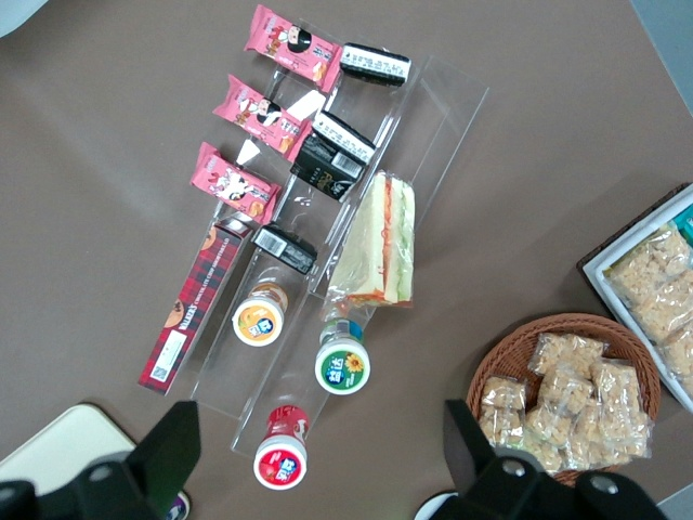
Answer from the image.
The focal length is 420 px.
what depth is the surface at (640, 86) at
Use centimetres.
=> Approximately 58.2 cm
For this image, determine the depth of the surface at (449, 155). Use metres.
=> Approximately 0.597 m
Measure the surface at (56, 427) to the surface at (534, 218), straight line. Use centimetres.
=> Approximately 81.8 cm
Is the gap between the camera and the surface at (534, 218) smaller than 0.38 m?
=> No
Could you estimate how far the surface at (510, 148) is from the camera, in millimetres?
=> Approximately 597 mm
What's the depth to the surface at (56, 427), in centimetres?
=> Approximately 66.5 cm
